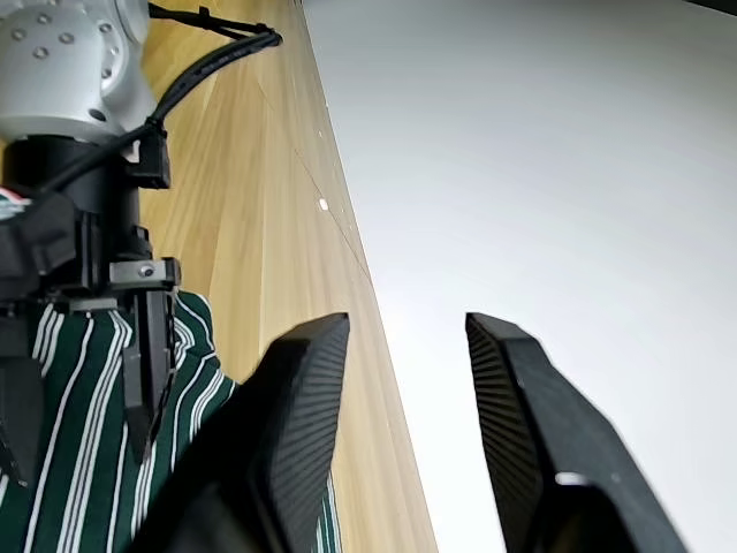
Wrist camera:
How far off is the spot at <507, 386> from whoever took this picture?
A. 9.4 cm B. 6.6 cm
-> B
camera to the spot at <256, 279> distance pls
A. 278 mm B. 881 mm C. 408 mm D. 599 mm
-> C
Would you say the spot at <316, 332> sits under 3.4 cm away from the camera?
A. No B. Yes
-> A
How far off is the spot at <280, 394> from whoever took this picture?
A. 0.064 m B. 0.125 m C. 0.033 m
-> A
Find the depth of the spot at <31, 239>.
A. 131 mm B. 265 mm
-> A
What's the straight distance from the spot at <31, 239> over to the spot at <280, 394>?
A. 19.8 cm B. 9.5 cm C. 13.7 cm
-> C
